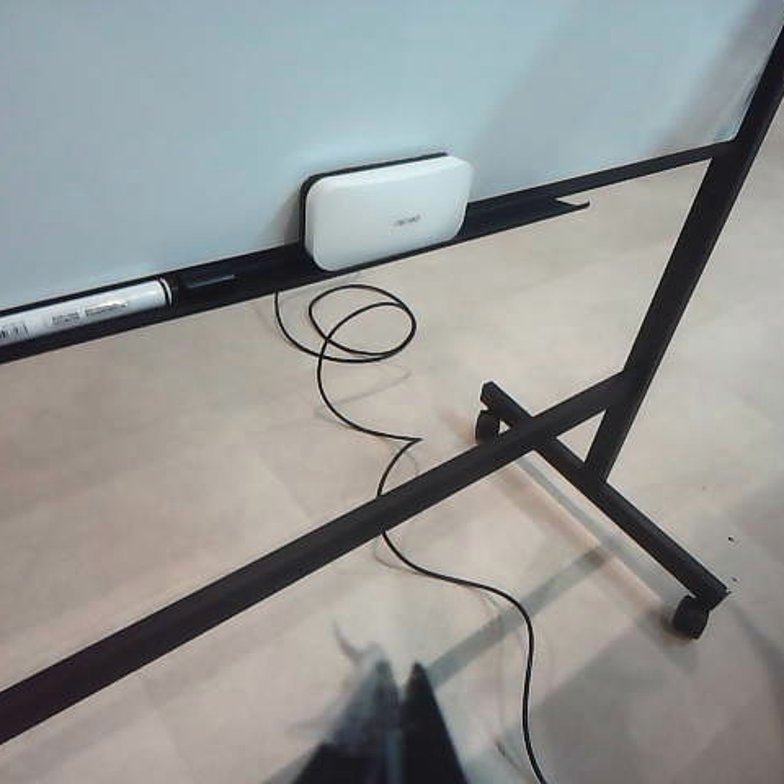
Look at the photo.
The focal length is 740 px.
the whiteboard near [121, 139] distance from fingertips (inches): 14.6
